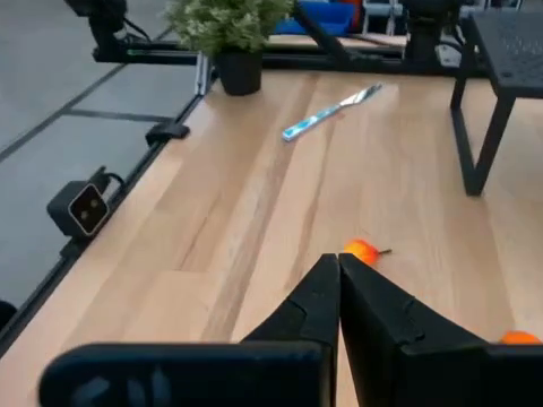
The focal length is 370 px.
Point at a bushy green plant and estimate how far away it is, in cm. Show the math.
Pixel: (220, 26)
Opposite edges: (172, 28), (274, 28)
Span in pixels = 274 − 172 = 102 px
Real span ≈ 14.2 cm
Depth = focal length × real span ÷ span in pixels = 370 × 14.2 ÷ 102 = 51.5 cm
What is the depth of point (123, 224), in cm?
40.7
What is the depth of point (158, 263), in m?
0.365
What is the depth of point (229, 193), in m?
0.437
